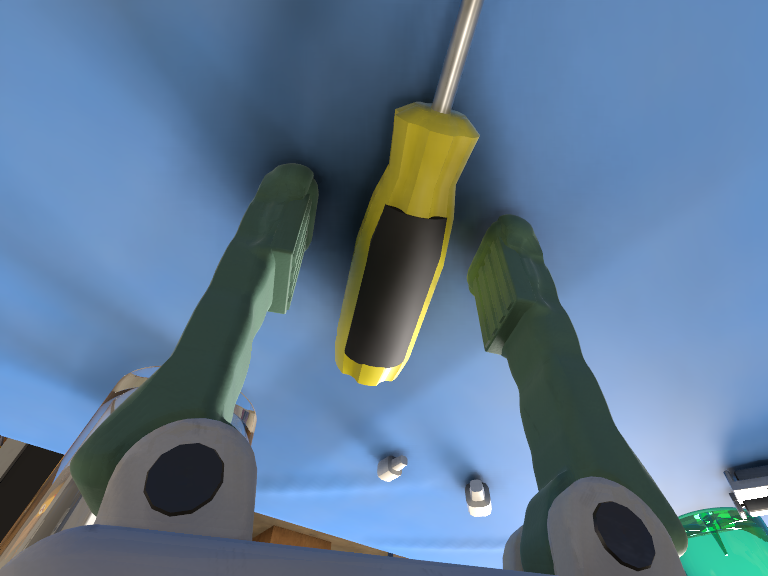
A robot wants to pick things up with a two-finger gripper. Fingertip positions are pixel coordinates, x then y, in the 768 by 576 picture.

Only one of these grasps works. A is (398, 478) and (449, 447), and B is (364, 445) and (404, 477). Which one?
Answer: B

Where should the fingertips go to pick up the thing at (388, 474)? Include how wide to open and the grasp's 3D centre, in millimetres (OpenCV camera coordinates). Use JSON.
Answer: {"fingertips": [[376, 448], [409, 470]], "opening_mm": 32, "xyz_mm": [6, 101, 237]}

